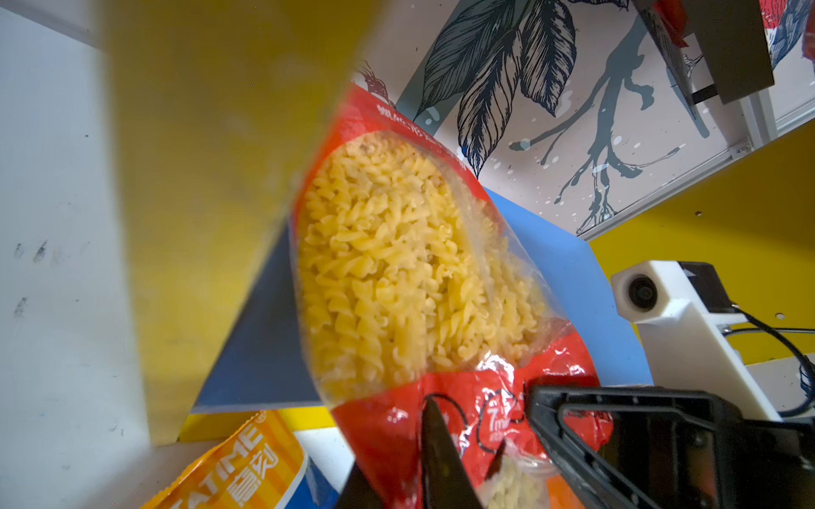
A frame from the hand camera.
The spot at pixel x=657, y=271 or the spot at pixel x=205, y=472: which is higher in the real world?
It's the spot at pixel x=657, y=271.
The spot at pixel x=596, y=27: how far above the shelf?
Its height is 305 millimetres.
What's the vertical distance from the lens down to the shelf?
The camera is at 271 millimetres.
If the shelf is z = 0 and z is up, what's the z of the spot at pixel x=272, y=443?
Its height is 47 millimetres.
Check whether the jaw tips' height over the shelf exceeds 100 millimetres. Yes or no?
yes
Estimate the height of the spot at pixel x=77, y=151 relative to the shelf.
It's 0 millimetres up.
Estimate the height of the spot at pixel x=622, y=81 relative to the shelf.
Its height is 294 millimetres.
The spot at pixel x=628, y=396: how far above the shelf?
It's 212 millimetres up.
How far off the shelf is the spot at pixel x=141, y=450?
Its height is 0 millimetres.
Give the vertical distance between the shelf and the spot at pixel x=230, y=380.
It's 144 millimetres up.
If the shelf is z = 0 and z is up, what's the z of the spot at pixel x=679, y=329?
Its height is 232 millimetres.
